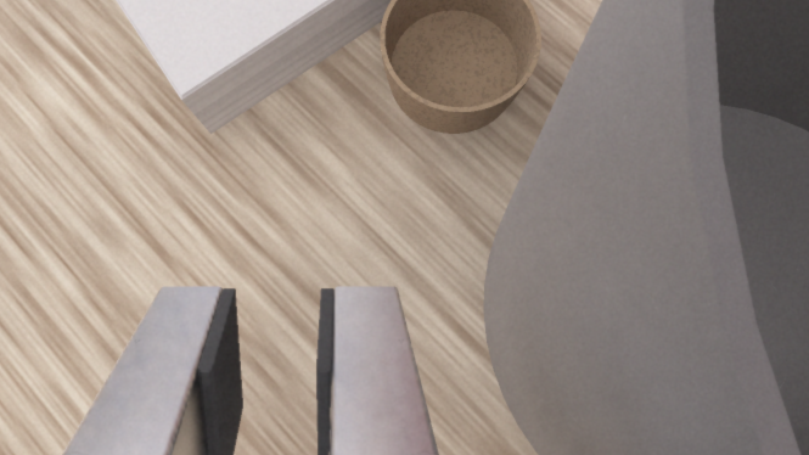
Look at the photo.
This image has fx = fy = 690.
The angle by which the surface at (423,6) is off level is 85 deg.
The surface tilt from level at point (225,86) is 90 deg.
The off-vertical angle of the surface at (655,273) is 2 deg.
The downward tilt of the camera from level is 80 deg.
